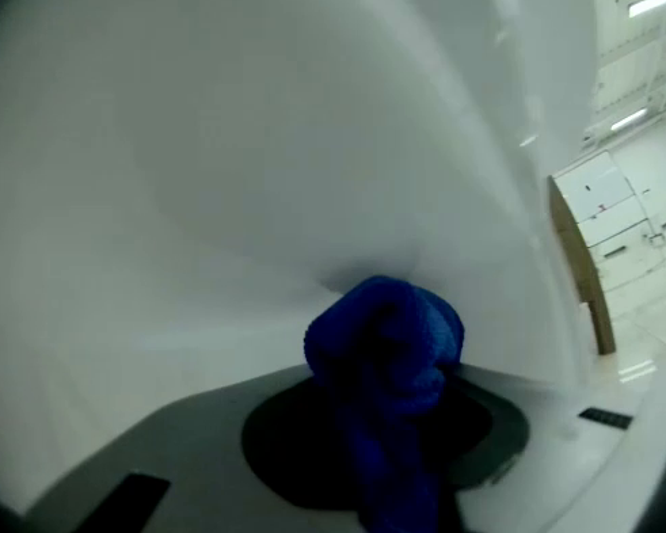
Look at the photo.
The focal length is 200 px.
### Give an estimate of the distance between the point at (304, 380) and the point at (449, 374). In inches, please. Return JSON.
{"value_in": 2.2}

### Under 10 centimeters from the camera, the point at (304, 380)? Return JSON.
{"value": true}

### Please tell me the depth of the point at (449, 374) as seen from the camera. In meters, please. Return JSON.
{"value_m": 0.064}

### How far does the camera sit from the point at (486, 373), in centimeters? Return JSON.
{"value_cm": 6.0}

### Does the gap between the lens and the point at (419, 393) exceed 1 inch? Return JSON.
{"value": true}

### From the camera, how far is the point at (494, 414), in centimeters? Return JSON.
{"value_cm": 3.9}

